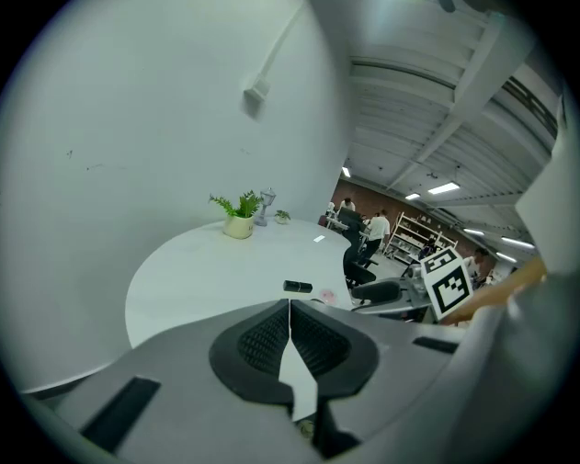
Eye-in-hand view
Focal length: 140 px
- Compute the depth of the lipstick at (298, 288) in camera coordinates. Use m.
- 0.33 m
- Compute the depth of point (383, 183) in camera coordinates. Use m.
- 4.31 m
- Compute the depth of point (313, 319) in camera coordinates. Use m.
- 0.08 m
- Compute the depth of point (222, 202) in camera coordinates. Use m.
- 0.43 m
- Compute the depth of point (413, 168) in camera coordinates. Use m.
- 2.52 m
